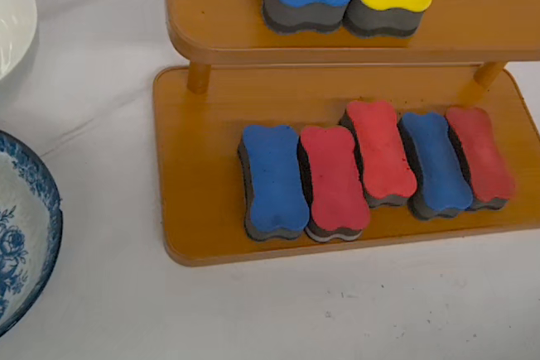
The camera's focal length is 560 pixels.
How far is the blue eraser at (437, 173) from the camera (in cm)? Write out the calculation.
Real size ≈ 7.1 cm
Edge pixels: (430, 113), (443, 216)
Size in the image = √((443 - 430)² + (216 - 113)²) = 104 px
Distance from the camera = focal length × real size / size in the image = 560 × 7.1 / 104 = 38.2 cm
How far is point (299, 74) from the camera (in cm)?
41.7
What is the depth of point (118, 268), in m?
0.32
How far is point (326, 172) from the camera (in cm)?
35.3
